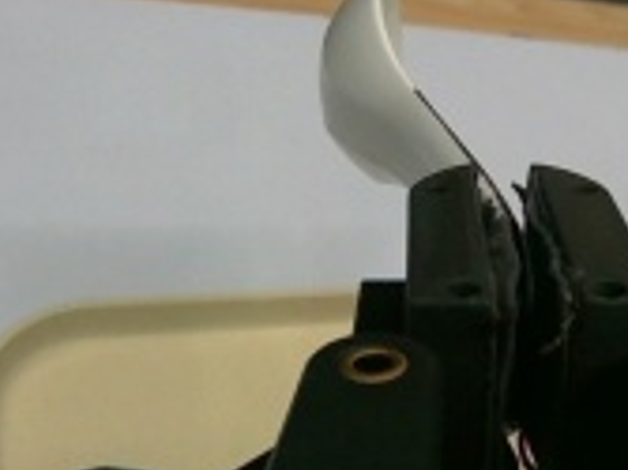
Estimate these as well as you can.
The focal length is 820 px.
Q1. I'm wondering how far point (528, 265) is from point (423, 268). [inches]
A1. Approx. 0.6 in.

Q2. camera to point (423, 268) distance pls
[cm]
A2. Approx. 8.6 cm.

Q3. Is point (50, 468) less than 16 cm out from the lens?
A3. Nope.

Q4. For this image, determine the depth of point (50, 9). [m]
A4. Approx. 0.390 m.

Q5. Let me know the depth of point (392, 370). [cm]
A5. Approx. 7.3 cm.

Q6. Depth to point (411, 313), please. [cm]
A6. Approx. 8.0 cm.

